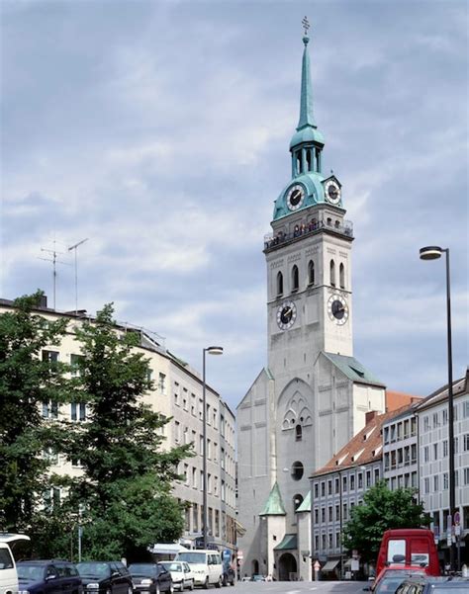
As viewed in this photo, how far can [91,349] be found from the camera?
154 ft

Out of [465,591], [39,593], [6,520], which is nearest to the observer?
[465,591]

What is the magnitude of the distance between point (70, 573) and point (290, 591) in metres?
15.4

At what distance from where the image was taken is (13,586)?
84.0ft

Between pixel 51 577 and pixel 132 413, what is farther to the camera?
pixel 132 413

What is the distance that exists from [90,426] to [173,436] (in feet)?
110

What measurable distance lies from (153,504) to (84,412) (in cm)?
2662

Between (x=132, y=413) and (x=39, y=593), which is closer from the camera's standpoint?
(x=39, y=593)

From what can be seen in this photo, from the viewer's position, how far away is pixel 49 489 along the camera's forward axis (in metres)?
42.3

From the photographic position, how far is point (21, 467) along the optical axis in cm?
4062

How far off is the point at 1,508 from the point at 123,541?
6.08 metres

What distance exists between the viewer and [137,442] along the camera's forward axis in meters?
46.2

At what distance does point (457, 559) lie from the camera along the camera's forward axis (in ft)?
125

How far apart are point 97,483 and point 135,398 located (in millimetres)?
3612

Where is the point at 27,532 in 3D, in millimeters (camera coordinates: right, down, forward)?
(-7161, 8136, 41688)

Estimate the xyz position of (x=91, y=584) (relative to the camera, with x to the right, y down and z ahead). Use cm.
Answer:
(-400, 805, 3375)

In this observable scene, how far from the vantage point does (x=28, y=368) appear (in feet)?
137

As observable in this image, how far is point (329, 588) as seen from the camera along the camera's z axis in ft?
173

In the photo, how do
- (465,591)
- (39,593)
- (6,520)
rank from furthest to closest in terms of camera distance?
(6,520) → (39,593) → (465,591)

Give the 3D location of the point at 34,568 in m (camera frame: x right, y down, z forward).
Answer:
(-5.04, 6.85, 30.38)

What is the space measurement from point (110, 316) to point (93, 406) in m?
4.32

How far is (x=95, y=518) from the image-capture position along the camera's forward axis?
4453 cm

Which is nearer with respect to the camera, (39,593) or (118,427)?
(39,593)
